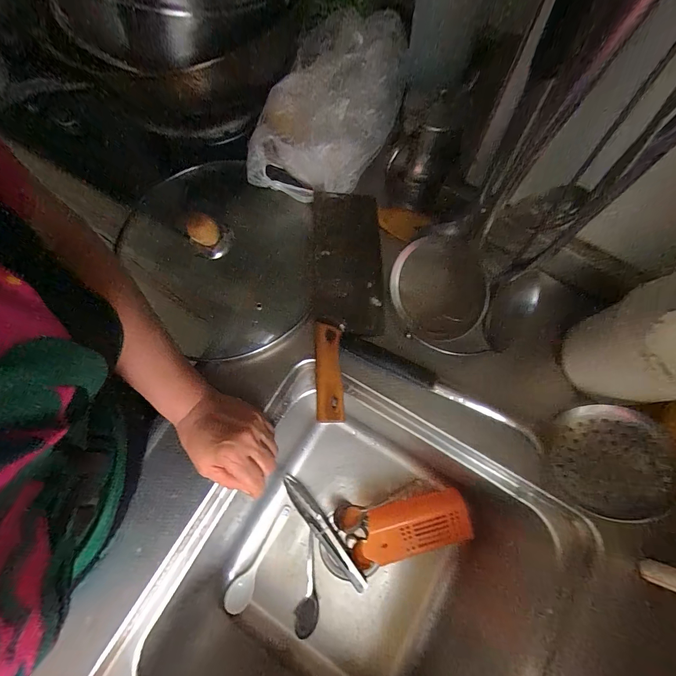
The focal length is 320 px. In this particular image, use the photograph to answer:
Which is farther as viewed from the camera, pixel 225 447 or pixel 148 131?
pixel 148 131

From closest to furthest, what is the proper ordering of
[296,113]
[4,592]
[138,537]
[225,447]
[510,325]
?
[4,592], [225,447], [138,537], [296,113], [510,325]

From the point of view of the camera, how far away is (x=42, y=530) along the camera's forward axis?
180mm

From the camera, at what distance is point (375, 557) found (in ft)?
1.66

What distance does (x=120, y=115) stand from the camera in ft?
1.36

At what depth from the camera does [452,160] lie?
0.43 meters

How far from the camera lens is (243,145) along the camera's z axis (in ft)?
1.78

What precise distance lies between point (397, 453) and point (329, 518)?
16.5 centimetres

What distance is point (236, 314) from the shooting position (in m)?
0.56

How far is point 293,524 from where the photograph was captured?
570 millimetres

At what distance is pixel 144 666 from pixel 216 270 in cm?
51.3

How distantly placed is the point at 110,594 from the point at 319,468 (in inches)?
12.82

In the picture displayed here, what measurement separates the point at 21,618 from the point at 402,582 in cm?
55.1

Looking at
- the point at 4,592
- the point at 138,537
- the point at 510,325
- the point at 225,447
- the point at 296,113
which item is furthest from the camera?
the point at 510,325

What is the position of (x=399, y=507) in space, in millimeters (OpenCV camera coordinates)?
(102, 283, 540)

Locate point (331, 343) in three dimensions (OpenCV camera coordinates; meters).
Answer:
(-0.008, 0.007, 0.395)

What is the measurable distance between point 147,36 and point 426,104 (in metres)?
0.30

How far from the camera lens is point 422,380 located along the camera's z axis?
1.269 feet

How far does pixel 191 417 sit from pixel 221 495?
109 mm

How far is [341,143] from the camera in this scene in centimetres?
41.1

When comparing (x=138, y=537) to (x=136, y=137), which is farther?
(x=136, y=137)

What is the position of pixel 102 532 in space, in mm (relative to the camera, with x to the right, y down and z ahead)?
(-199, 165, 274)

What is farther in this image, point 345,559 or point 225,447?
point 345,559
